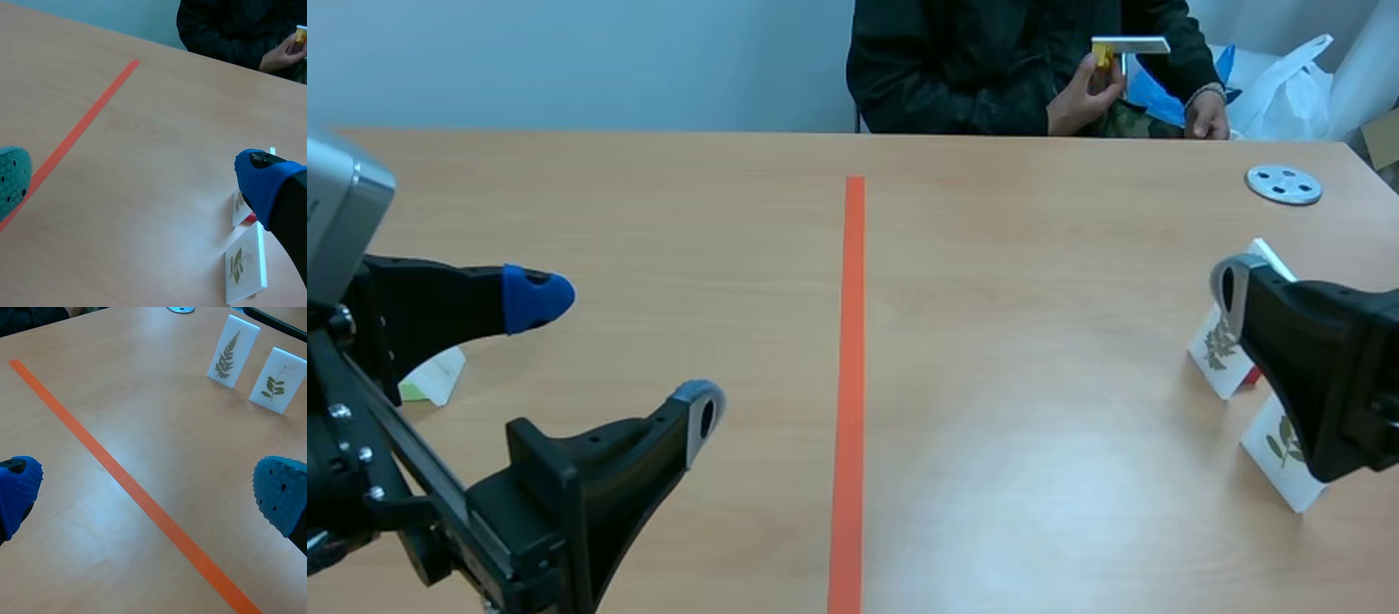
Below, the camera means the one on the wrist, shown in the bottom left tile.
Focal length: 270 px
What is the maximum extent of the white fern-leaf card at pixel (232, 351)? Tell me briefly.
Looks like 4.4 in.
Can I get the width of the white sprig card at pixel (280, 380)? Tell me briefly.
Something like 2.4 in.
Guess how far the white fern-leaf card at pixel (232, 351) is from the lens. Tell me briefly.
17.9 in from the camera.
